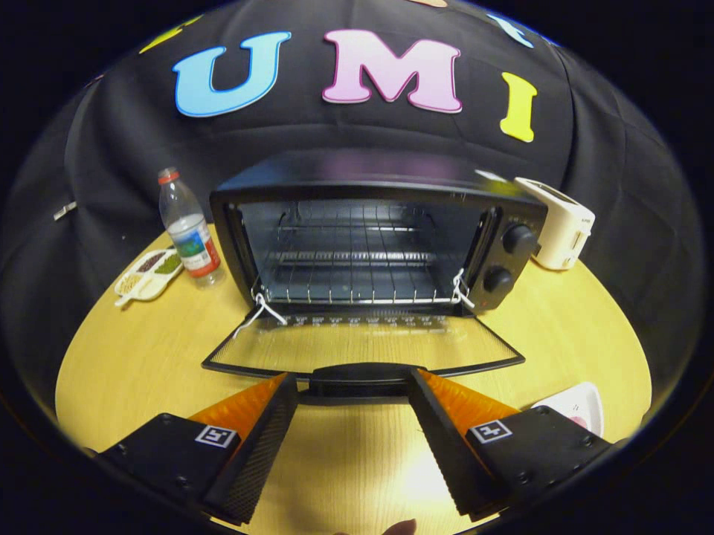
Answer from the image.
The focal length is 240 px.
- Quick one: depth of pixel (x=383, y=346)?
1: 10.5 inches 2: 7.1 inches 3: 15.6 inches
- 1
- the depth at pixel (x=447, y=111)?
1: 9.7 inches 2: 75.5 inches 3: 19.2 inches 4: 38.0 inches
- 3
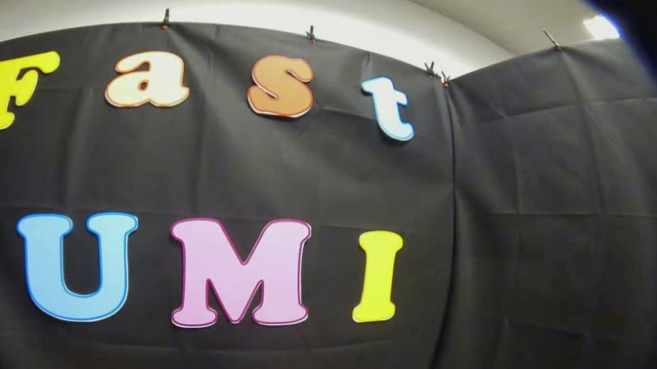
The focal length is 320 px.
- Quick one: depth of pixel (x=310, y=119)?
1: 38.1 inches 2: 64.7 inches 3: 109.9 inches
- 1
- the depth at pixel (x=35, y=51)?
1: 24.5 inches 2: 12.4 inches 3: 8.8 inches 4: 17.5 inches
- 1
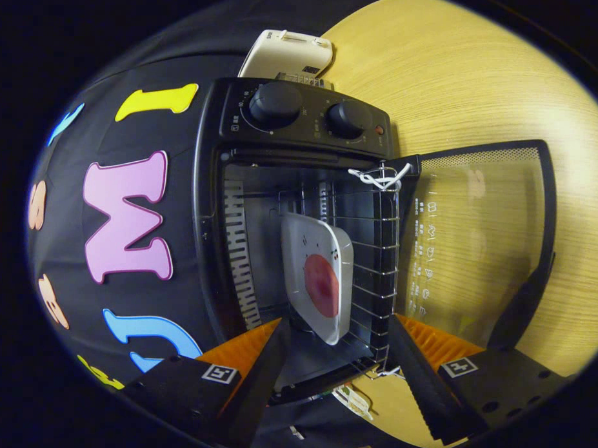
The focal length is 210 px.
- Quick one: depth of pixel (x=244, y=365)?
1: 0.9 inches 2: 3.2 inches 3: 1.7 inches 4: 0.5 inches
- 2
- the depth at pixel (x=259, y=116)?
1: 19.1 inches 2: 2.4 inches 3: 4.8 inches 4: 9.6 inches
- 3
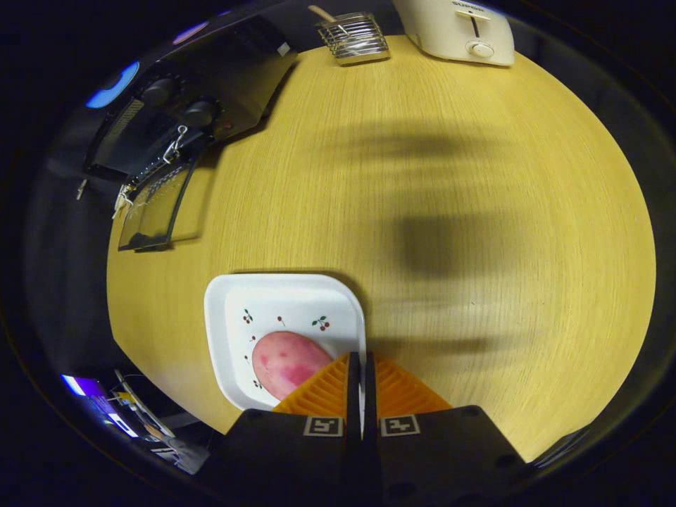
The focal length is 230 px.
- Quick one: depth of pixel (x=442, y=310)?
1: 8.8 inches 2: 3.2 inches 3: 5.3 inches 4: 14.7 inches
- 3
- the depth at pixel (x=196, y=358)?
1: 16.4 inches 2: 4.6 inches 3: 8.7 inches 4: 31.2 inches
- 3
